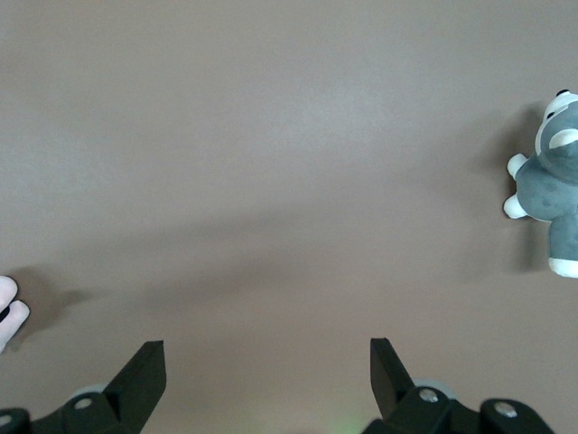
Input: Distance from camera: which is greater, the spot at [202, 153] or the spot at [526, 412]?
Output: The spot at [202, 153]
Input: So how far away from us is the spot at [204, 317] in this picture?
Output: Roughly 65.0 centimeters
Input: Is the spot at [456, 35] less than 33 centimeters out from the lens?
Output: No
